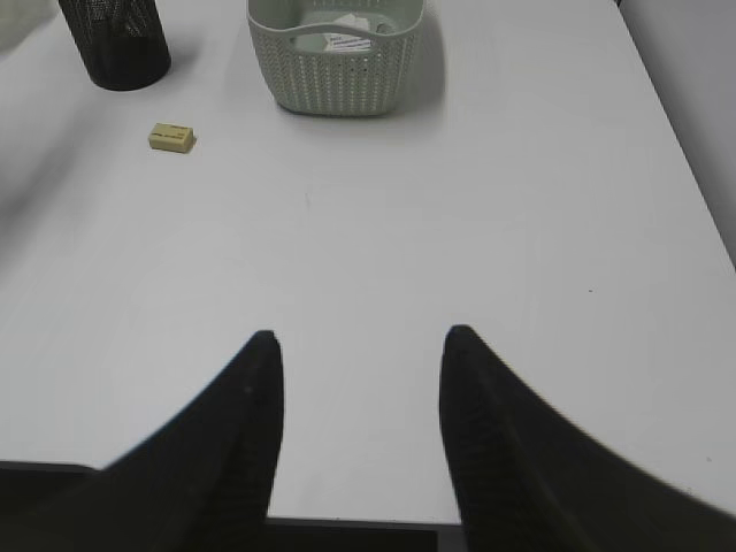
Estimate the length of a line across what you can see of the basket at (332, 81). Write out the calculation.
Real size ≈ 13.5 cm
Opposite edges: (258, 58), (416, 58)
Apparent size = 416 − 258 = 158 px
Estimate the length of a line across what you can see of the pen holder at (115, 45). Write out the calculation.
Real size ≈ 7.6 cm
Opposite edges: (78, 50), (161, 27)
Apparent size = √((161 − 78)² + (50 − 27)²) = 86 px
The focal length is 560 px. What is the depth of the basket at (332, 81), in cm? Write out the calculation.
Depth = focal length × real size / apparent size = 560 × 13.5 / 158 = 47.8 cm
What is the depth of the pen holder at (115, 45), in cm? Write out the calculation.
Depth = focal length × real size / apparent size = 560 × 7.6 / 86 = 49.5 cm
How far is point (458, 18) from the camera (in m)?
0.63
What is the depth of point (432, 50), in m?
0.59
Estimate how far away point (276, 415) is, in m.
0.11
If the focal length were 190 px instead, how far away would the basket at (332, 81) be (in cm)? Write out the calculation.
Depth = focal length × real size / apparent size = 190 × 13.5 / 158 = 16.2 cm
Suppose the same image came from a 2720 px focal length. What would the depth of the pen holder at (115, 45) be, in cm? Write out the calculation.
Depth = focal length × real size / apparent size = 2720 × 7.6 / 86 = 240.4 cm
